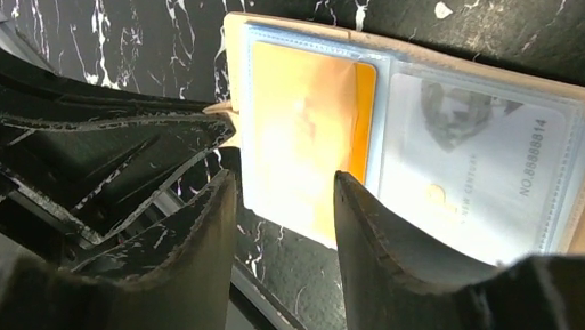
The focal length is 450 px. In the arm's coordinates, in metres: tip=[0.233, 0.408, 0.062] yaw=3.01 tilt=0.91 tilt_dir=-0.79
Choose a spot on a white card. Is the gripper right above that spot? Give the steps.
White card: pixel (481, 168)
Where the gripper would land: (357, 150)
Gap right in the picture ~ 0.047 m
Gap up in the picture ~ 0.007 m, ignoring height (the point only appears below the landing spot because of the viewpoint)
Picture right, in the arm's axes = (cos(yaw), sin(yaw)) = (cos(3.01), sin(3.01)) = (-0.991, 0.131)
Picture up, in the arm's axes = (-sin(yaw), cos(yaw)) = (-0.131, -0.991)
Move = gap right * picture right + gap up * picture up = 0.047 * (-0.991, 0.131) + 0.007 * (-0.131, -0.991) = (-0.047, -0.001) m
Target = tip + move = (0.233, 0.408) + (-0.047, -0.001) = (0.186, 0.407) m
Length of the move = sqrt((-0.047)**2 + (-0.001)**2) = 0.047 m
Lined up (within 0.02 m)? 0.047 >= 0.02, so no
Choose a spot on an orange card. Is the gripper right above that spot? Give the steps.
Orange card: pixel (305, 127)
Where the gripper would land: (357, 150)
Gap right in the picture ~ -0.024 m
Gap up in the picture ~ 0.004 m
Picture right, in the arm's axes = (cos(yaw), sin(yaw)) = (cos(3.01), sin(3.01)) = (-0.991, 0.131)
Picture up, in the arm's axes = (-sin(yaw), cos(yaw)) = (-0.131, -0.991)
Move = gap right * picture right + gap up * picture up = -0.024 * (-0.991, 0.131) + 0.004 * (-0.131, -0.991) = (0.023, -0.007) m
Target = tip + move = (0.233, 0.408) + (0.023, -0.007) = (0.256, 0.401) m
Length of the move = sqrt(0.023**2 + (-0.007)**2) = 0.024 m
Lined up (within 0.02 m)? 0.024 >= 0.02, so no
